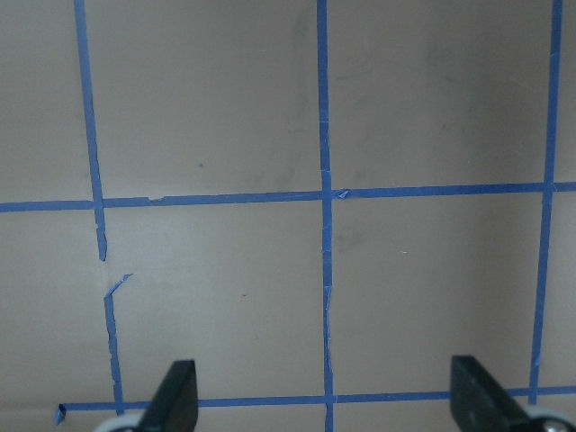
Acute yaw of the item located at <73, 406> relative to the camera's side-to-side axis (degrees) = 1
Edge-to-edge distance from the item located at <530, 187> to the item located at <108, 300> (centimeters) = 24
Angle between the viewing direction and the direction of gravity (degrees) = 9
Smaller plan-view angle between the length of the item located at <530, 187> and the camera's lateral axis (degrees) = 2
